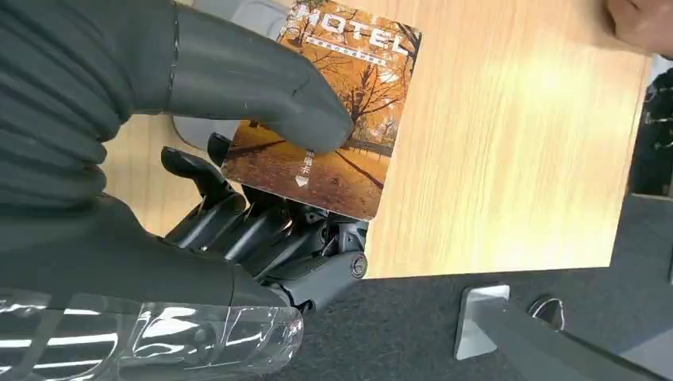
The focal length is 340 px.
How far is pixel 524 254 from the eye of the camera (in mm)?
369

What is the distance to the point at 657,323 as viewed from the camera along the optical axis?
2.433 m

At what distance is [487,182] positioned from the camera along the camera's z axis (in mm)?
325

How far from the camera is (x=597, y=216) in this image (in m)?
0.430

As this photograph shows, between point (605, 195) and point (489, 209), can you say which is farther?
point (605, 195)

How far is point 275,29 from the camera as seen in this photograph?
185 millimetres

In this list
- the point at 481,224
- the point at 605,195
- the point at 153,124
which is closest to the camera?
the point at 153,124

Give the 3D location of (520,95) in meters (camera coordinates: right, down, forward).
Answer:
(0.178, -0.095, 0.331)

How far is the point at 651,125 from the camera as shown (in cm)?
200.3

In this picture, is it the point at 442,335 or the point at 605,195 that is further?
the point at 442,335

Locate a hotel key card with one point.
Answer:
[370,107]

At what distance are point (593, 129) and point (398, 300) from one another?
1.006m

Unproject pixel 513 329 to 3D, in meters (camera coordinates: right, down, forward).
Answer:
(0.661, 0.513, 1.278)

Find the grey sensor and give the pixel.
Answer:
[239, 16]

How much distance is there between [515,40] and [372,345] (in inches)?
45.98

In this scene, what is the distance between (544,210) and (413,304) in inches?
40.88

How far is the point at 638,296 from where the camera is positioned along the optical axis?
2240mm

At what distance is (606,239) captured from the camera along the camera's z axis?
448 mm
